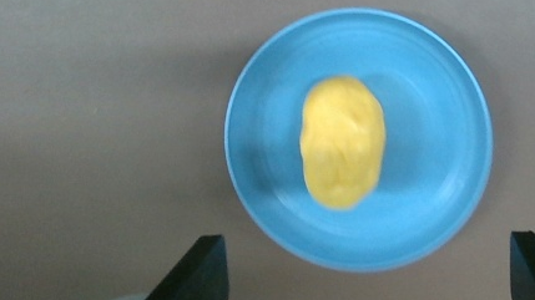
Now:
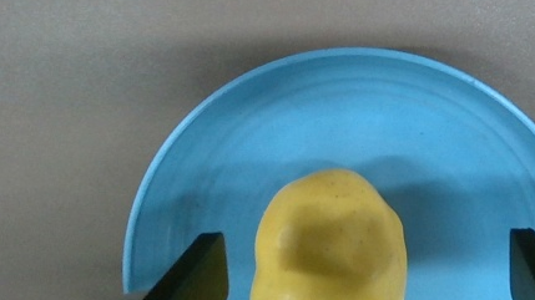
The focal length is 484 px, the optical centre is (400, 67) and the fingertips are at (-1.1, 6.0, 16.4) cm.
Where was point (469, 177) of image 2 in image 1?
[422, 86]
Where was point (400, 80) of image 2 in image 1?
[383, 28]
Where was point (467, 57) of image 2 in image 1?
[422, 16]
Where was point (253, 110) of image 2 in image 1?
[296, 46]
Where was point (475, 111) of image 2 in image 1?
[426, 47]
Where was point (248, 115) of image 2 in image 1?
[293, 49]
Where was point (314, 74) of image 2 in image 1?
[332, 24]
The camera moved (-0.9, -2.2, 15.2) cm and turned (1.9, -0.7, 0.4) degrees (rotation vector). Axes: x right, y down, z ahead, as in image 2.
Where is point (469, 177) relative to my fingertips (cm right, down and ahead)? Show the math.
In image 1: (422, 86)
Lens distortion: small
With the camera's turn undone = (422, 86) rotated by (-1.9, 0.7, -0.4) degrees = (428, 102)
Parallax in y = 102 − 177 = -75 px
Pixels from centre = 102 − 67 = 35 px
Depth = (focal length × move down − pixels from centre × move ahead) / parallax = (484 × (-2.2) − 35 × 15.2) / (-75) = (-1064.8 − 532) / (-75) = -1596.8 / (-75) = 21.3 cm
Right of the camera = (x − centre x) × depth / focal length = (469 − 400) × 21.3 / 484 = 3.0 cm
Down from the camera = (y − centre y) × depth / focal length = (177 − 67) × 21.3 / 484 = 4.8 cm
Offset = (right, down, depth) − fingertips = (3.0, 4.8, 21.3) − (-1.1, 6.0, 16.4) = (4.1, -1.2, 4.9) cm
Is that point where the fingertips would close? no
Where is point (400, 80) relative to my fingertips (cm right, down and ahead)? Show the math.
In image 1: (383, 28)
Lens distortion: small
With the camera's turn undone = (383, 28) rotated by (-1.9, 0.7, -0.4) degrees = (389, 44)
Parallax in y = 44 − 80 = -36 px
Pixels from centre = 44 − 67 = -23 px
Depth = (focal length × move down − pixels from centre × move ahead) / parallax = (484 × (-2.2) − (-23) × 15.2) / (-36) = (-1064.8 − (-349.6)) / (-36) = -715.2 / (-36) = 19.9 cm
Right of the camera = (x − centre x) × depth / focal length = (400 − 400) × 19.9 / 484 = 0.0 cm
Down from the camera = (y − centre y) × depth / focal length = (80 − 67) × 19.9 / 484 = 0.5 cm
Offset = (right, down, depth) − fingertips = (0.0, 0.5, 19.9) − (-1.1, 6.0, 16.4) = (1.1, -5.5, 3.5) cm
Is that point where the fingertips would close? no
